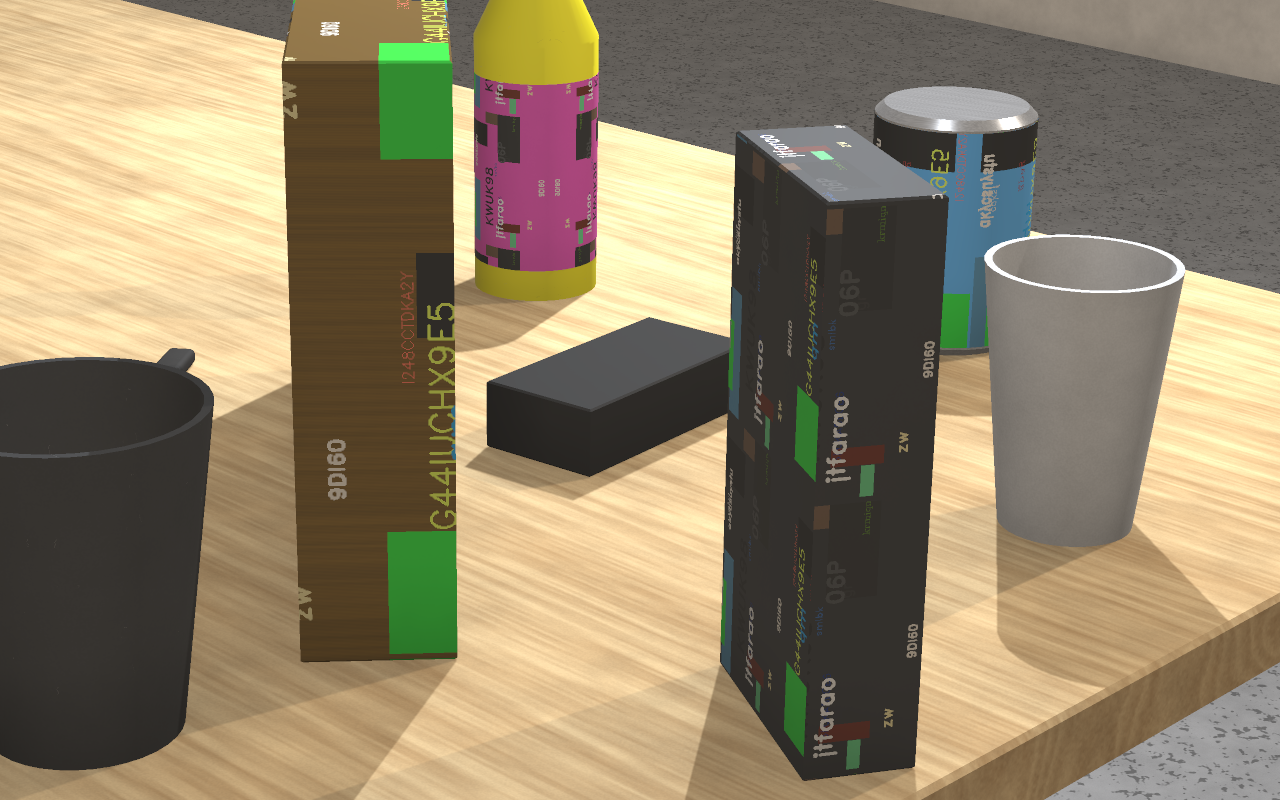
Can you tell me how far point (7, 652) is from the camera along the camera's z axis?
780 mm

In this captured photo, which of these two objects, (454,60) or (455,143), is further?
(454,60)

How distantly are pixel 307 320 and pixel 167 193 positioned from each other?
0.612m

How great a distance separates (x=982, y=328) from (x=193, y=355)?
1.167 ft

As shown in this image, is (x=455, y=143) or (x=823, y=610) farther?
(x=455, y=143)

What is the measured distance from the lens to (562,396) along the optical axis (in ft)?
3.396

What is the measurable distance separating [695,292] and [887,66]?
367.3 centimetres

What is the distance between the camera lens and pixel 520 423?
104.6 centimetres

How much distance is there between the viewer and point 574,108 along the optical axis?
1.219 meters

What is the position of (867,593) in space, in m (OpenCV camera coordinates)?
(0.069, 0.059, 0.780)

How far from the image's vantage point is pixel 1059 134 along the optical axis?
4.392 meters

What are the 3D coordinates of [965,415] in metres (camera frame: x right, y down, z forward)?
(0.140, 0.007, 1.106)

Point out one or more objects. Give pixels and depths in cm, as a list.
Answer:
- cup (98, 556): 76.5 cm

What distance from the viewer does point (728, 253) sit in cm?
132.5

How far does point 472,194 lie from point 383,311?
0.599 metres

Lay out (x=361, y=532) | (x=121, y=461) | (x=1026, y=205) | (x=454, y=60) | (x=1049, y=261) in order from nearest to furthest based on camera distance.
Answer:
(x=121, y=461)
(x=361, y=532)
(x=1049, y=261)
(x=1026, y=205)
(x=454, y=60)

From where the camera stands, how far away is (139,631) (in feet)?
2.571

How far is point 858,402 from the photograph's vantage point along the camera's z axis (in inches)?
29.81
